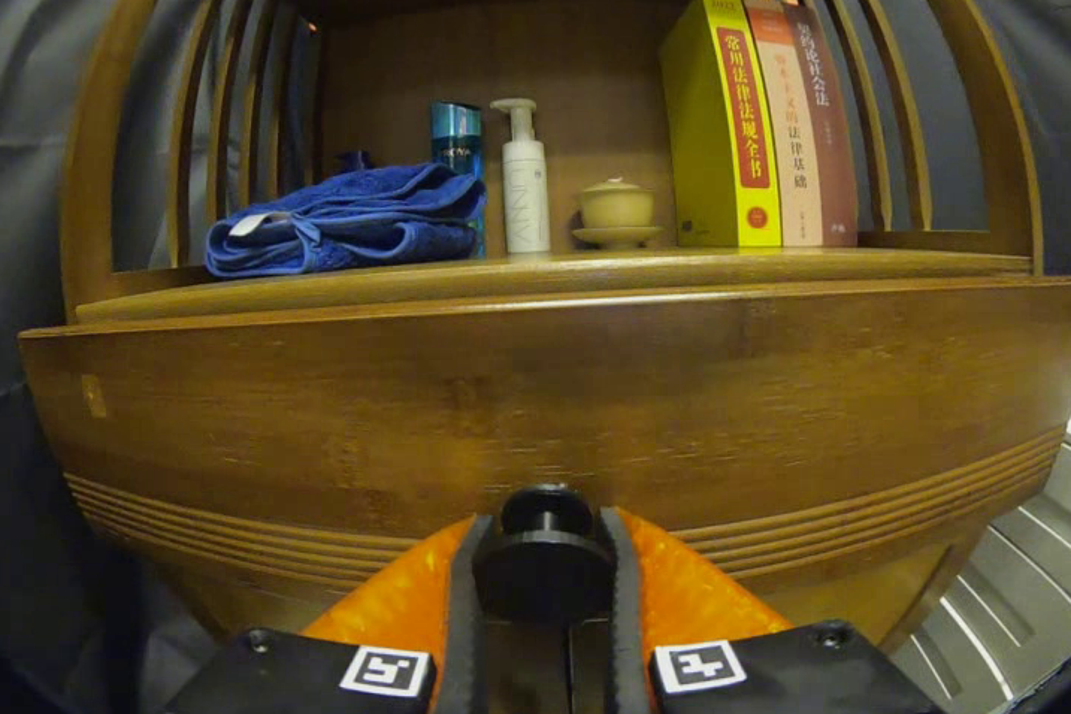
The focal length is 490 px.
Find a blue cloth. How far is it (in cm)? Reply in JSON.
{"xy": [380, 217], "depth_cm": 27.3}
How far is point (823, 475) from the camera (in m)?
0.158
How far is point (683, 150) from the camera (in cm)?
46.3
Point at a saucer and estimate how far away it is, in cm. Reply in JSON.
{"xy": [605, 235], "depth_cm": 45.9}
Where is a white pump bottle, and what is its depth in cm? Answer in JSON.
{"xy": [526, 175], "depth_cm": 47.2}
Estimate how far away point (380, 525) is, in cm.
16.0
